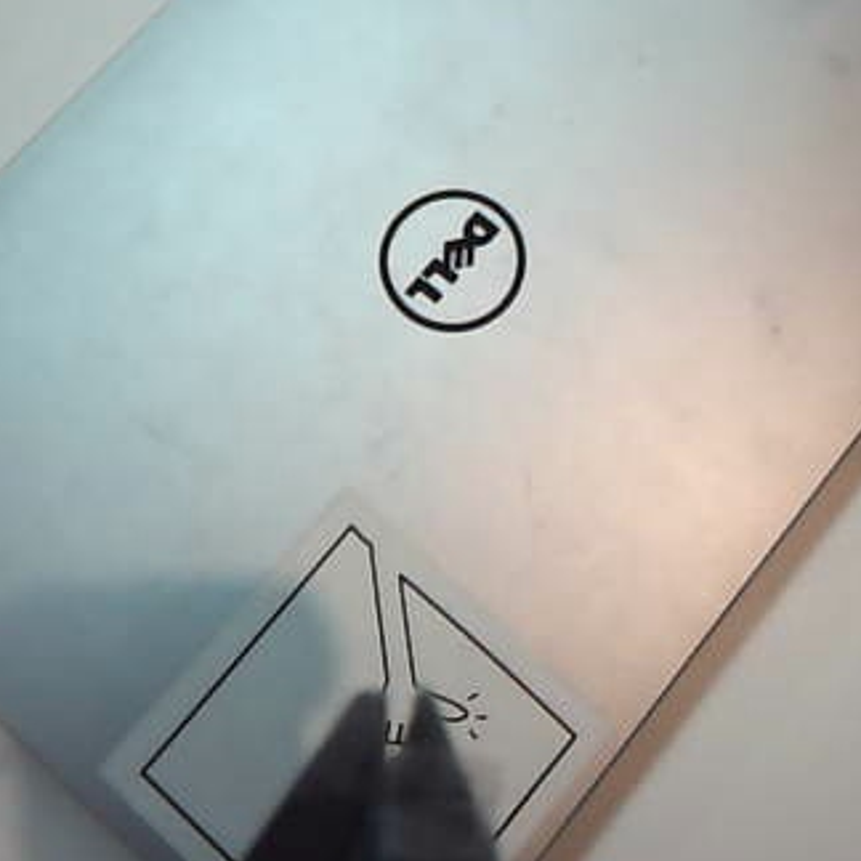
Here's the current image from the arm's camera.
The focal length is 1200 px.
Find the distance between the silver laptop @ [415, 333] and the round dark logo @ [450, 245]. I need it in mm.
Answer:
About 26 millimetres, straight-line.
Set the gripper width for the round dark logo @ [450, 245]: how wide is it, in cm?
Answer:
I'd put it at 3.9 centimetres.
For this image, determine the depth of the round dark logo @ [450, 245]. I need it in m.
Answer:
About 0.330 metres.
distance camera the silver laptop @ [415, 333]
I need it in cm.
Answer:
The depth is 32.4 centimetres.
